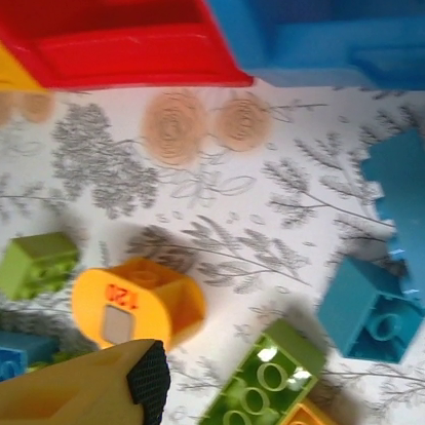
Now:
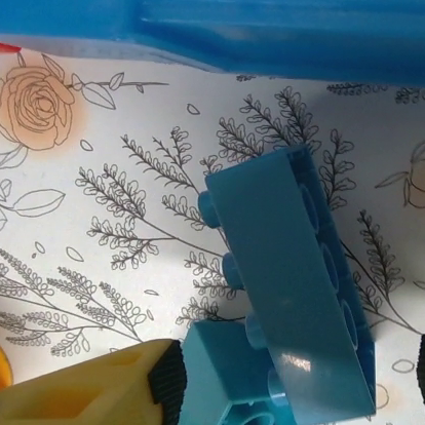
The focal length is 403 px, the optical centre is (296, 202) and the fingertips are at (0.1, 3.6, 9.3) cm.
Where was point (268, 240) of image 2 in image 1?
[406, 183]
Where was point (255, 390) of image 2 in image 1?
[392, 290]
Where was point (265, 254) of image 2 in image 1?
[404, 192]
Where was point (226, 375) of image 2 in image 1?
[372, 278]
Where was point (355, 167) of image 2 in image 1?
out of view
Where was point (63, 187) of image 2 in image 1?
[253, 174]
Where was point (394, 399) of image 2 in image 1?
out of view
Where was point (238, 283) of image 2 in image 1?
[386, 215]
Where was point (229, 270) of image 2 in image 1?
[380, 206]
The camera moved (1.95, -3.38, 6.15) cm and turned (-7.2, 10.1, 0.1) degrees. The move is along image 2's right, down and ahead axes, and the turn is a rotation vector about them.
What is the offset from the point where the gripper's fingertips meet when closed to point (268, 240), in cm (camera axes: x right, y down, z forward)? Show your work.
Same point in image 1: (406, 183)
Lens distortion: small
Without the rotation = (406, 183) rotated by (7.2, -10.1, -0.1) degrees = (333, 133)
Disparity in y = 133 - 240 = -107 px
Pixels from centre = 133 - 202 = -69 px
Depth = (focal length × move down - pixels from centre × move ahead) / disparity = (403 × (-3.38) - (-69) × 6.15) / (-107) = (-1362.14 - (-424.35)) / (-107) = -937.79 / (-107) = 8.8 cm
Right of the camera = (x - centre x) × depth / focal length = (268 - 296) × 8.8 / 403 = -0.6 cm
Down from the camera = (y - centre y) × depth / focal length = (240 - 202) × 8.8 / 403 = 0.8 cm
From the fingertips = (right, down, depth) - fingertips = (-0.6, 0.8, 8.8) - (0.1, 3.6, 9.3) = (-0.7, -2.8, -0.5) cm
Between the fingers? no
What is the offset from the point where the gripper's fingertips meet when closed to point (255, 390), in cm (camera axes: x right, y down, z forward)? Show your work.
Same point in image 1: (392, 290)
Lens distortion: small
Without the rotation = (392, 290) rotated by (7.2, -10.1, -0.1) degrees = (318, 236)
Disparity in y = 236 - 390 = -154 px
Pixels from centre = 236 - 202 = 34 px
Depth = (focal length × move down - pixels from centre × move ahead) / disparity = (403 × (-3.38) - 34 × 6.15) / (-154) = (-1362.14 - 209.1) / (-154) = -1571.24 / (-154) = 10.2 cm
Right of the camera = (x - centre x) × depth / focal length = (255 - 296) × 10.2 / 403 = -1.0 cm
Down from the camera = (y - centre y) × depth / focal length = (390 - 202) × 10.2 / 403 = 4.8 cm
From the fingertips = (right, down, depth) - fingertips = (-1.0, 4.8, 10.2) - (0.1, 3.6, 9.3) = (-1.1, 1.2, 0.9) cm
Between the fingers? maybe
